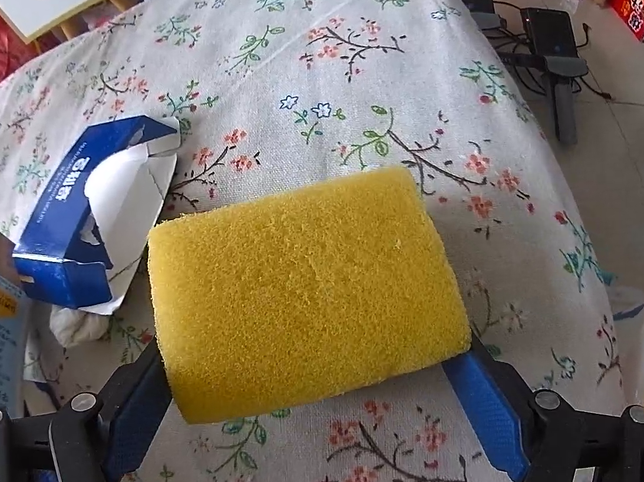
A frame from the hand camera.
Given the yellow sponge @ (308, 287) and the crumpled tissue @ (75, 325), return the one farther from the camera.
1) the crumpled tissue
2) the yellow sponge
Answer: 1
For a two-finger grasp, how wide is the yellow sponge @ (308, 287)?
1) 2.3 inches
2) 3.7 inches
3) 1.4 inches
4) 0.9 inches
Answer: 1
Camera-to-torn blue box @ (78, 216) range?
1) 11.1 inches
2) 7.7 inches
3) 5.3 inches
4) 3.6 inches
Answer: 3
